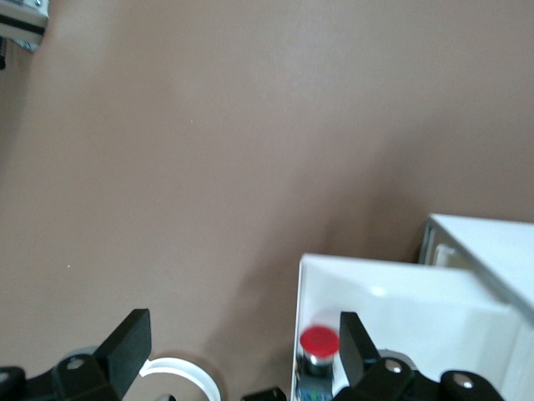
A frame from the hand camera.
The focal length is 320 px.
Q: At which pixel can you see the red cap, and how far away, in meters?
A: <319, 342>, 0.287 metres
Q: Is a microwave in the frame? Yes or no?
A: no
